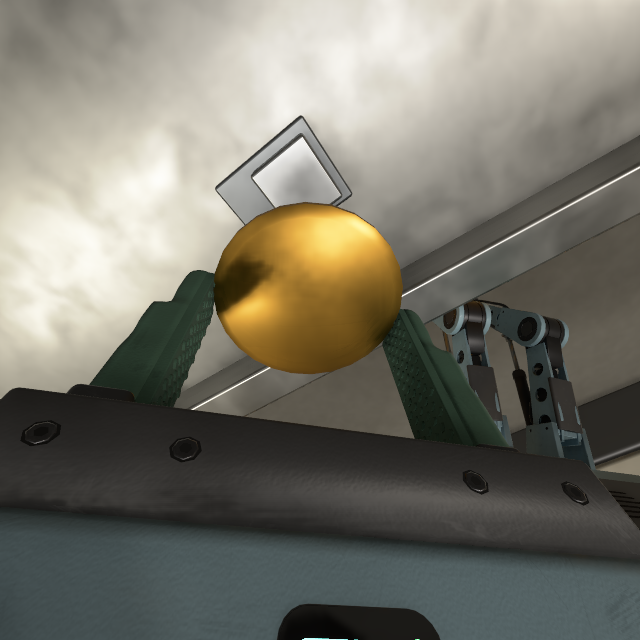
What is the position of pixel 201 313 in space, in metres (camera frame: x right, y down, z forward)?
(-0.040, -0.002, 0.121)

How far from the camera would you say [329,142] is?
0.328 meters

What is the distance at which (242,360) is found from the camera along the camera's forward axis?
0.438 m

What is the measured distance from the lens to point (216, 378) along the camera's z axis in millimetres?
440

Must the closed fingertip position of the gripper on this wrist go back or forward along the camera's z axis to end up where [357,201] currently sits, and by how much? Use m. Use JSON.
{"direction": "forward", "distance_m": 0.204}

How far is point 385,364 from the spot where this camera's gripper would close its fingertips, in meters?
1.449

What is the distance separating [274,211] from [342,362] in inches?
2.77

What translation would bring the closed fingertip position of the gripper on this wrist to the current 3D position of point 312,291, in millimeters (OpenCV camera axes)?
(3, -7, -13)

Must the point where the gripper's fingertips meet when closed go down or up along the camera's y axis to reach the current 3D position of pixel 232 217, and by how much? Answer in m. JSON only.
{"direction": "up", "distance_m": 0.099}

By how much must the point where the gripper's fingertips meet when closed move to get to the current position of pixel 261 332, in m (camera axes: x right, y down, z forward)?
(-0.018, 0.009, -0.005)

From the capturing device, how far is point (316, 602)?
4.2 centimetres

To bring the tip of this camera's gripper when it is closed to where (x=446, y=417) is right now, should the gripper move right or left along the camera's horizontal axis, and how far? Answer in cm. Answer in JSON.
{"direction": "right", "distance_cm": 4.2}

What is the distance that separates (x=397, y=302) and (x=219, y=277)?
71 millimetres

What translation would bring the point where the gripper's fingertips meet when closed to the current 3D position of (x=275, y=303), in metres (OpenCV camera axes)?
(-0.011, -0.003, -0.011)

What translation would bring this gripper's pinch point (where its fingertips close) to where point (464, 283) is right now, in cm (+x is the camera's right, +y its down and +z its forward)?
(15.0, -3.2, 20.0)

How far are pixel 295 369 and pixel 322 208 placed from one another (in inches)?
2.77

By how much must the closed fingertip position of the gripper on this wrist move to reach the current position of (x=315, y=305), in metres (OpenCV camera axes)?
(0.005, -0.002, -0.010)

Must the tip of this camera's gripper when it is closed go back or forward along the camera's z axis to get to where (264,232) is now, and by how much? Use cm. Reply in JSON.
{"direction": "back", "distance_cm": 2.6}

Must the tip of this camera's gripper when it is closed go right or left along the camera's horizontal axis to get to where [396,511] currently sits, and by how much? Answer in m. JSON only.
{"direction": "right", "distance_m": 0.018}

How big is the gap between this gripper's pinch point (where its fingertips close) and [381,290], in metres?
0.034
